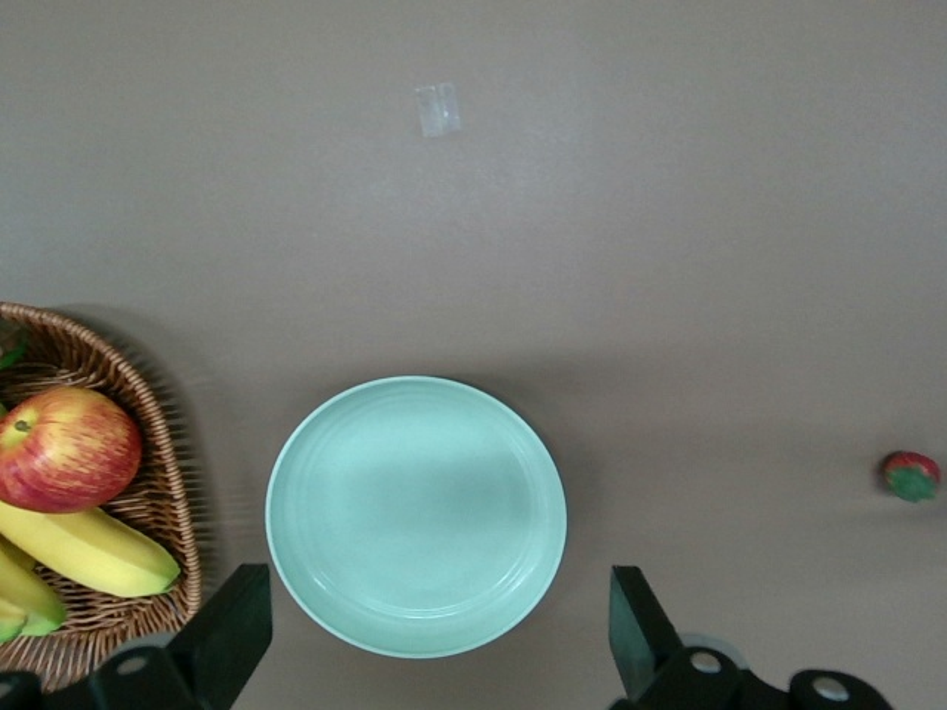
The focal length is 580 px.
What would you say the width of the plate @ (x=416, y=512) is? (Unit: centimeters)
19.7
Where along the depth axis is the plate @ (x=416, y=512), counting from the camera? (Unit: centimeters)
39.8
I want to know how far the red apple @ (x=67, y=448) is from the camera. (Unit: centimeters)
31.8
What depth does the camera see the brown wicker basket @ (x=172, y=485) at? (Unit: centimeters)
36.2
